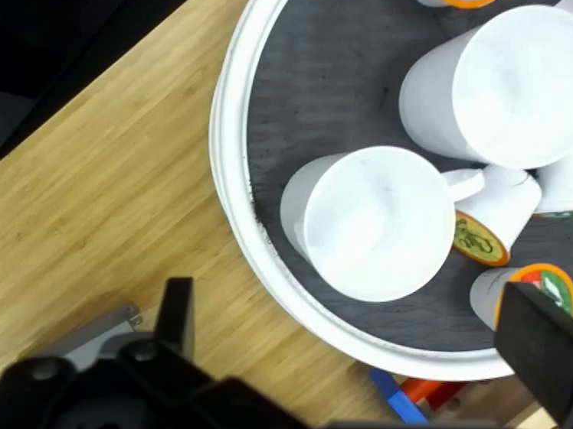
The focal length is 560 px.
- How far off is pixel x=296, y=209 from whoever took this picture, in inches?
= 12.0
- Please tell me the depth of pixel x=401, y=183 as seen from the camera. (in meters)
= 0.269
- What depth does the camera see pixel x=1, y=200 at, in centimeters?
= 48.1
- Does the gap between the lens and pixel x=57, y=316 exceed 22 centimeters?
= Yep.
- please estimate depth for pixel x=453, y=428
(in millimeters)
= 98
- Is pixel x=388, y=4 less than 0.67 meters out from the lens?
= Yep.
